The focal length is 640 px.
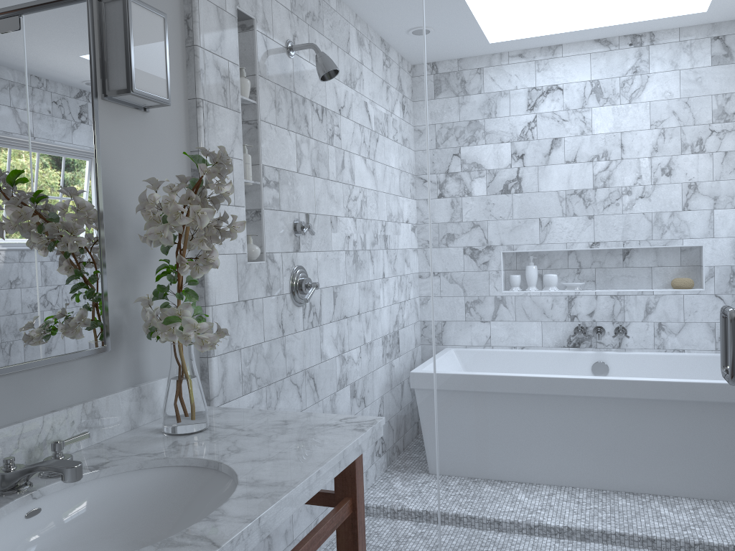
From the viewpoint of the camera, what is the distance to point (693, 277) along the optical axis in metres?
5.37

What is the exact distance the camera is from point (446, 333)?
5.87m

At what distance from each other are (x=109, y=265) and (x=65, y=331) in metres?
0.23

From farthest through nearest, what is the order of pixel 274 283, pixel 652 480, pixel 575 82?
1. pixel 575 82
2. pixel 274 283
3. pixel 652 480

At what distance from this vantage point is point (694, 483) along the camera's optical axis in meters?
4.18

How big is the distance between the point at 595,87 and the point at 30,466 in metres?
6.07

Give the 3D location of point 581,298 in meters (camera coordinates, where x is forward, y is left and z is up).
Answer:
(5.50, -1.85, -0.20)

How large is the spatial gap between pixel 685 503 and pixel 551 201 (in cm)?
283

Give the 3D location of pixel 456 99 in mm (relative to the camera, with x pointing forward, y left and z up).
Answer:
(6626, -930, 1834)

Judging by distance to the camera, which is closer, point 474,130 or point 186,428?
point 186,428

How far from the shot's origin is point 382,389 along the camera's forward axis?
5262 mm

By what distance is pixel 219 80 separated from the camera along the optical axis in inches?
220

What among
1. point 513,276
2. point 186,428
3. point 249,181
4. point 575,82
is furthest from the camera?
point 575,82

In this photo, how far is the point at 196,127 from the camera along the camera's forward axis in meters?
1.98

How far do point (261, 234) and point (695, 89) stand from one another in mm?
4141

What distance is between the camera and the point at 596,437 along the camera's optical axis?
442 centimetres

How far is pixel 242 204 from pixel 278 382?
152cm

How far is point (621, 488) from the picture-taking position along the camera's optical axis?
4.29 metres

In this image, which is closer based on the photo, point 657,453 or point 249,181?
point 657,453

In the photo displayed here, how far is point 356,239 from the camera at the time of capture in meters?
5.57

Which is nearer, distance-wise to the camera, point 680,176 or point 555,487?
point 555,487

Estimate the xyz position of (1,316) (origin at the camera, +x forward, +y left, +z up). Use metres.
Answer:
(1.33, 0.76, -0.08)

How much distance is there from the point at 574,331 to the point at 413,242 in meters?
1.74
